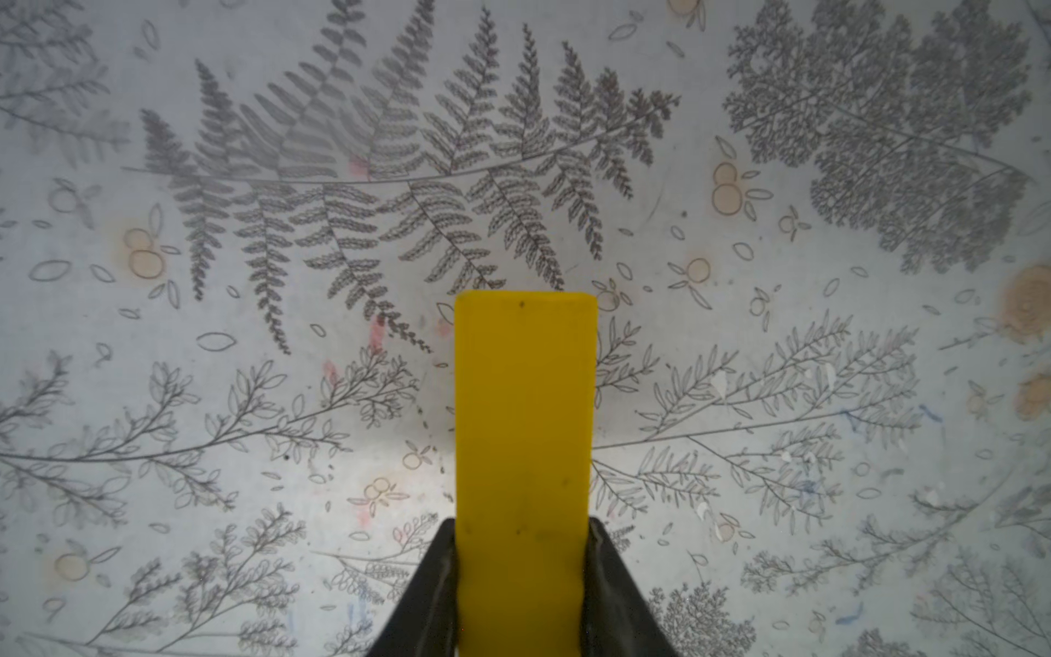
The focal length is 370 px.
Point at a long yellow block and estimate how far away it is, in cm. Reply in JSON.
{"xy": [523, 334], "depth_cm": 7.4}
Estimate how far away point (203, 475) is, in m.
0.116
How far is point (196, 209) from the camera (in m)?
0.106
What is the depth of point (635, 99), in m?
0.118
